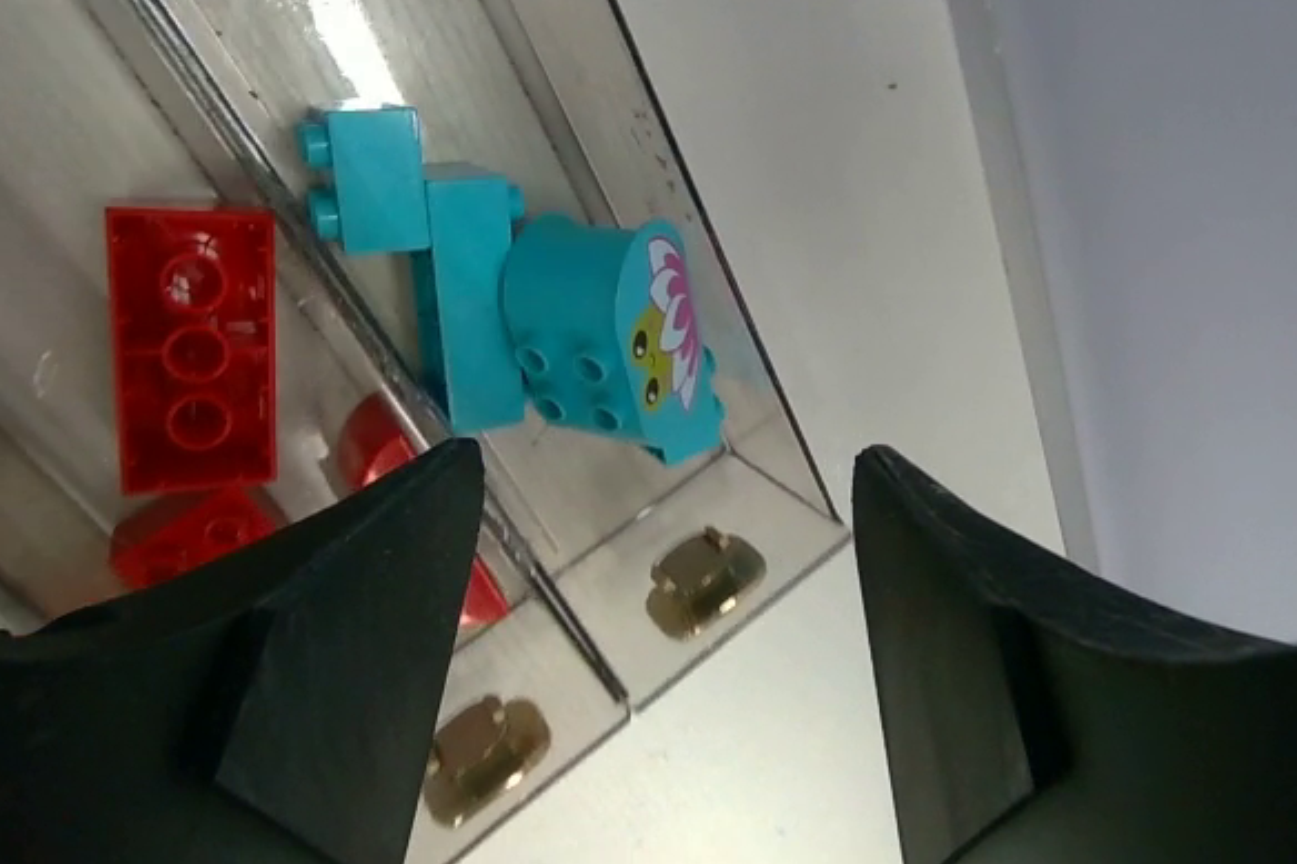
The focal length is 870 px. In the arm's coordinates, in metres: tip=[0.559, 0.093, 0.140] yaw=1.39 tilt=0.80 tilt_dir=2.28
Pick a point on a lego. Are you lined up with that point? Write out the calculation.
Lego: at (192, 269)
Where the gripper would land if it went straight down: (497, 353)
Error right in the picture ≈ -0.061 m
Error up in the picture ≈ 0.024 m
Picture right, in the arm's axes = (cos(yaw), sin(yaw)) = (cos(1.39), sin(1.39)) = (0.180, 0.984)
Picture up, in the arm's axes = (-sin(yaw), cos(yaw)) = (-0.984, 0.180)
Move = error right * picture right + error up * picture up = -0.061 * (0.180, 0.984) + 0.024 * (-0.984, 0.180) = (-0.035, -0.056) m
New position = tip + move = (0.559, 0.093) + (-0.035, -0.056) = (0.524, 0.037) m
Distance to move = sqrt((-0.035)^2 + (-0.056)^2) = 0.066 m
Lined up (within 0.02 m)? 0.066 >= 0.02, so no
